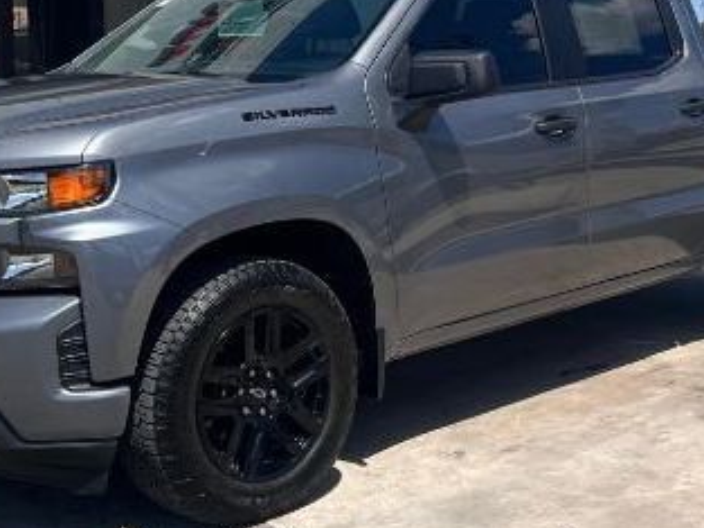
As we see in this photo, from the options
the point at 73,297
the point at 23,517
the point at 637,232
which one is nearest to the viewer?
the point at 73,297

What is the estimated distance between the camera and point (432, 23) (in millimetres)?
4828

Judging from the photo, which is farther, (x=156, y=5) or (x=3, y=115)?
(x=156, y=5)

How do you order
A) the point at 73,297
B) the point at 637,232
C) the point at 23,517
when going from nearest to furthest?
the point at 73,297
the point at 23,517
the point at 637,232

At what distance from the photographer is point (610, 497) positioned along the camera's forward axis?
4.47m

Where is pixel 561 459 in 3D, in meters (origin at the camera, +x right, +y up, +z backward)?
(0.78, -0.73, -4.86)

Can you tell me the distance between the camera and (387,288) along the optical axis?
454 centimetres

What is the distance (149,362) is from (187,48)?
63.5 inches

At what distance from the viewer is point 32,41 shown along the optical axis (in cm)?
1432

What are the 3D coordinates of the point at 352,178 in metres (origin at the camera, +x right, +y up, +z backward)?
(0.00, 0.29, -4.37)

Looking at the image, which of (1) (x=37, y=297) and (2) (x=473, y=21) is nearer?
(1) (x=37, y=297)

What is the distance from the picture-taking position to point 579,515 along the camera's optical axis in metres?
4.31

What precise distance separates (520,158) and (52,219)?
2.00 metres

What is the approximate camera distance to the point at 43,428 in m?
3.78

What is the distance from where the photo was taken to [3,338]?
3697 mm

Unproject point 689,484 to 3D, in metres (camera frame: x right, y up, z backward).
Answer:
(1.18, -0.77, -4.57)

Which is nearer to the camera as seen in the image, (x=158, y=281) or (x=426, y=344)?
(x=158, y=281)

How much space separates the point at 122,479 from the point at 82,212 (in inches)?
55.5

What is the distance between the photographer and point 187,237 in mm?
3904

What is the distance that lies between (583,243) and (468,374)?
3.60 feet

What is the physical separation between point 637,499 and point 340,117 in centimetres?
165

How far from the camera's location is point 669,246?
19.1 feet

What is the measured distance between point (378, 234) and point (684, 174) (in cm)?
201
